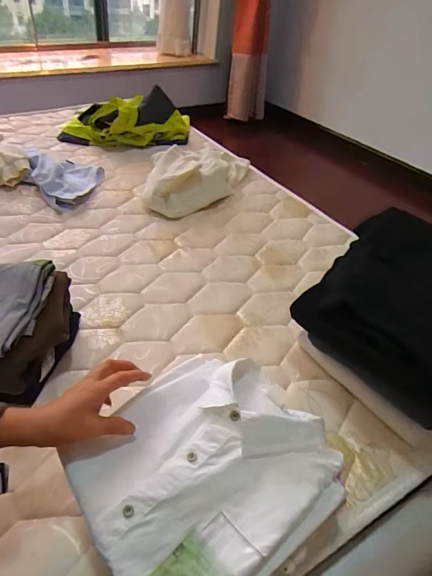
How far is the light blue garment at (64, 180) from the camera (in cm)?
109.6
